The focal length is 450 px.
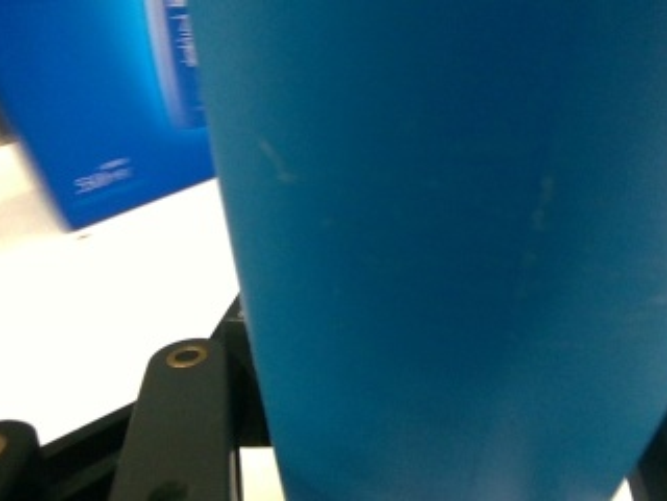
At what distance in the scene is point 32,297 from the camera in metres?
0.278

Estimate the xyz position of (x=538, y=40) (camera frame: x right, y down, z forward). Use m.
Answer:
(0.015, -0.015, 0.031)

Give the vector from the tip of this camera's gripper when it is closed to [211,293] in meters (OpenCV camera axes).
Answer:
(-0.087, 0.018, 0.156)

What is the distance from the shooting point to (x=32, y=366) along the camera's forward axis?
0.771ft

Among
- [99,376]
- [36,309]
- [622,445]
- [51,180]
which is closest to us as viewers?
[622,445]

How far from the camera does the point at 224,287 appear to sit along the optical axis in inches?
10.66

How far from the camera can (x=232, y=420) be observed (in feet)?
0.223

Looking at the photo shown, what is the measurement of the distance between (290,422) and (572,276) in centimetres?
4.2

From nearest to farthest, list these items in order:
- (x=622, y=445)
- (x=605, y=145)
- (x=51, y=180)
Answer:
(x=605, y=145)
(x=622, y=445)
(x=51, y=180)

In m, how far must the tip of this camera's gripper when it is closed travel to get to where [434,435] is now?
0.058

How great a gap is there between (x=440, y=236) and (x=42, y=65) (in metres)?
0.319

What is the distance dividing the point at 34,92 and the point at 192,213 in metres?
0.116

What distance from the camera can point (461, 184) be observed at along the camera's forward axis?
0.125ft

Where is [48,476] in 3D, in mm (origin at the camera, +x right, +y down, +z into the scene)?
(-40, 32, 67)

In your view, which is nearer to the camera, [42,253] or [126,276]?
[126,276]

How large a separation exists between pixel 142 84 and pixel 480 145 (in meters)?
0.334

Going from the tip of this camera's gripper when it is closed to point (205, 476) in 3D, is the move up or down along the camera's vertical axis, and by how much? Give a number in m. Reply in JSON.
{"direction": "down", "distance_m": 0.021}

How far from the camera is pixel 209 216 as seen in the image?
0.336 metres

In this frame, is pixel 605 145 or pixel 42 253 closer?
pixel 605 145

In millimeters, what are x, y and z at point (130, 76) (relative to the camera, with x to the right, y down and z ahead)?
(-135, -116, 312)

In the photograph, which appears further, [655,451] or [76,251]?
[76,251]

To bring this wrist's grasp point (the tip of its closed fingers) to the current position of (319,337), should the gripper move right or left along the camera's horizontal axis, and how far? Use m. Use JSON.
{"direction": "left", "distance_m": 0.019}

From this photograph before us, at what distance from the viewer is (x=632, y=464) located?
0.212ft

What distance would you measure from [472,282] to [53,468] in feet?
0.215

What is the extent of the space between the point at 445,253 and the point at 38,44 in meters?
0.318

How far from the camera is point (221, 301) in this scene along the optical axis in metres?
0.261

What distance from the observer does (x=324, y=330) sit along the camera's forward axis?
0.166 ft
